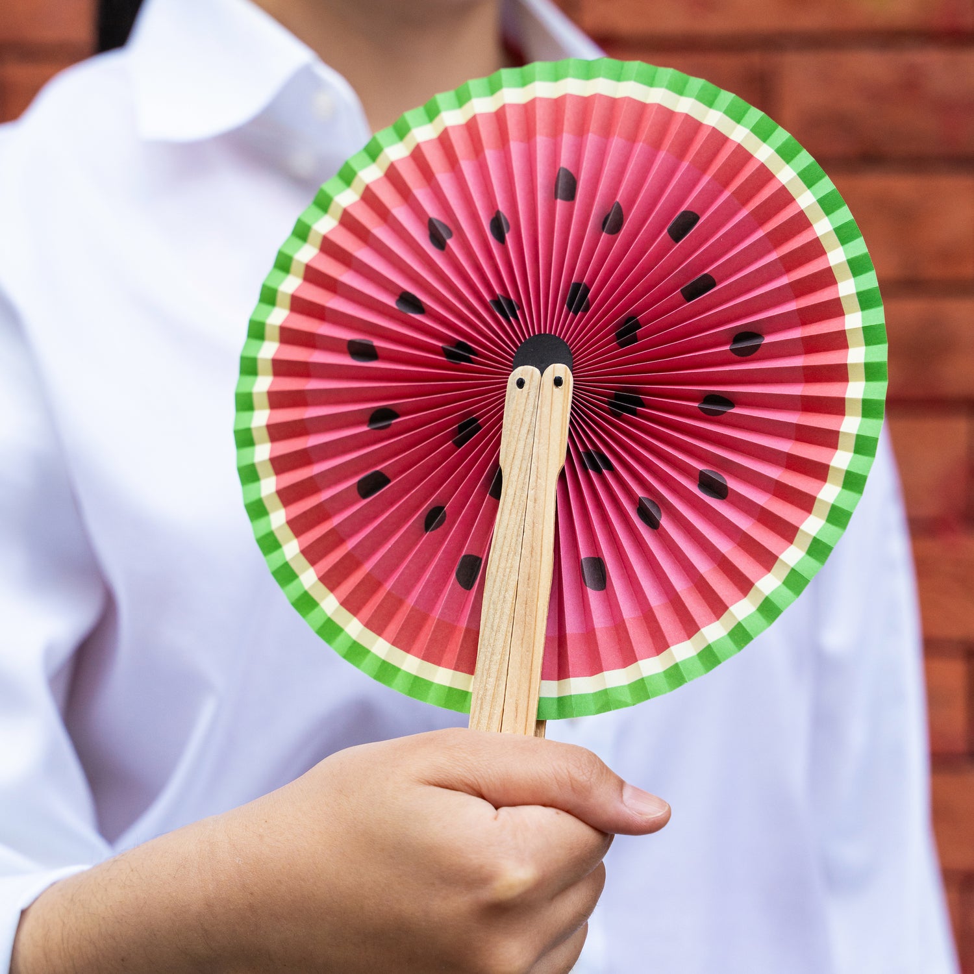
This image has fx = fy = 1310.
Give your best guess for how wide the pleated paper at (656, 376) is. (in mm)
204 millimetres.

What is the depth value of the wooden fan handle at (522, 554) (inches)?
15.0 inches.

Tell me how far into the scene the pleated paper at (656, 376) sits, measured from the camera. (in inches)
15.4 inches.

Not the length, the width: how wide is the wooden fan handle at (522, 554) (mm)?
18 millimetres.

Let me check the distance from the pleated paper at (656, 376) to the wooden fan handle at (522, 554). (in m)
0.067 metres.

